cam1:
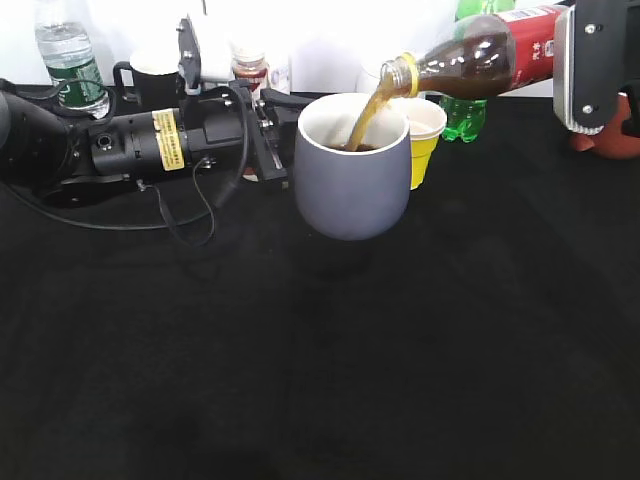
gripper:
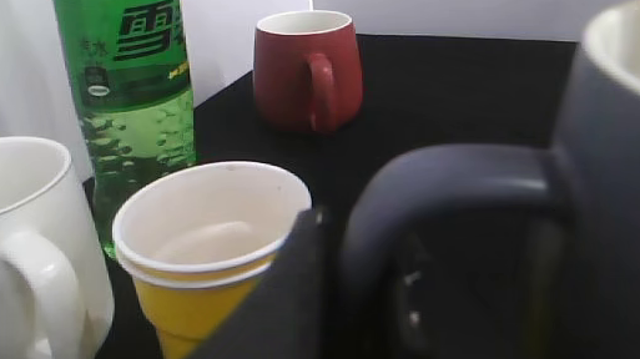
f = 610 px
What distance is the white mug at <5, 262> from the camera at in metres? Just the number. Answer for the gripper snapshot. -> 0.241
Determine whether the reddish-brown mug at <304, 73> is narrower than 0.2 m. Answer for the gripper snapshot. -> Yes
